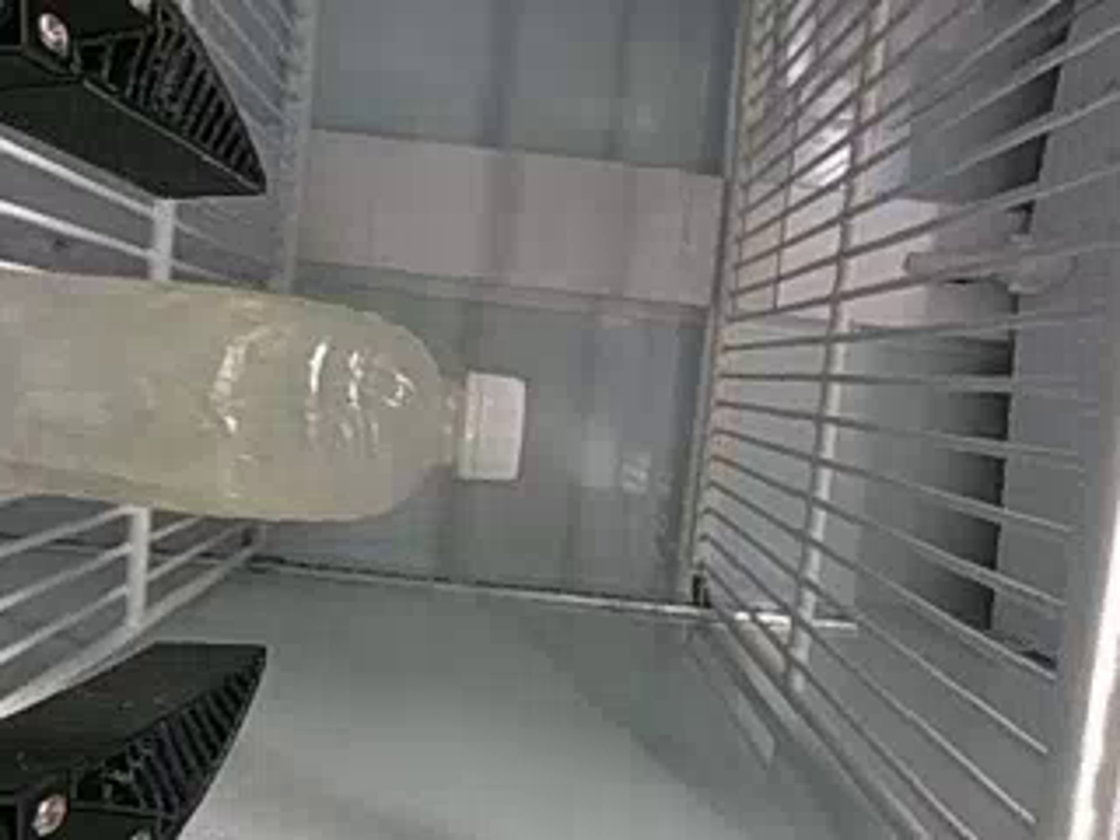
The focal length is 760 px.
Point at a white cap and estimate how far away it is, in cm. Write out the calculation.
Location: (488, 463)
Opposite edges: (486, 477), (499, 376)
Size in pixels = √((499 - 486)² + (477 - 376)²) = 102 px
Physical size ≈ 2.9 cm
Distance = focal length · physical size / size in pixels = 760 · 2.9 / 102 = 21.6 cm
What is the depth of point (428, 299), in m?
0.488
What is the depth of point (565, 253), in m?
0.483
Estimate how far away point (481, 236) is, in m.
0.481
